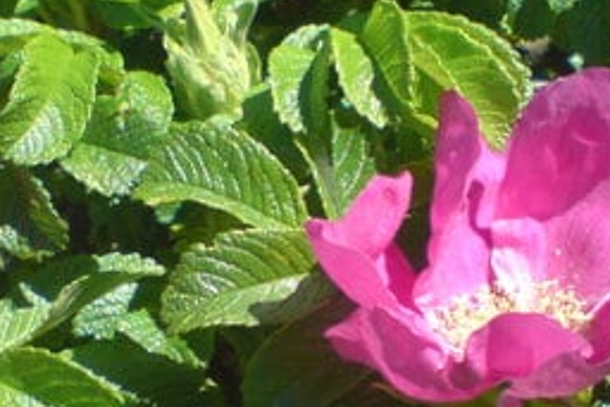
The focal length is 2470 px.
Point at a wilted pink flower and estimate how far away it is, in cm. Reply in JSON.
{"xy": [537, 246], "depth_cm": 44.8}
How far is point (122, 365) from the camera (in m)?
0.45
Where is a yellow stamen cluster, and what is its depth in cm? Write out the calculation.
Location: (503, 303)
Edge pixels: (427, 320), (582, 301)
Size in the image = √((582 − 427)² + (320 − 301)²) = 156 px
Actual size ≈ 2.8 cm
Depth = focal length × actual size / size in the image = 2470 × 2.8 / 156 = 44.3 cm
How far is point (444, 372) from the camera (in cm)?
41.0
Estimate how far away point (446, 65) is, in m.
0.45
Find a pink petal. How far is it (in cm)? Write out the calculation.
Location: (458, 208)
Edge pixels: (449, 301), (468, 103)
Size in the image = √((468 − 449)² + (301 − 103)²) = 199 px
Actual size ≈ 3.5 cm
Depth = focal length × actual size / size in the image = 2470 × 3.5 / 199 = 43.4 cm
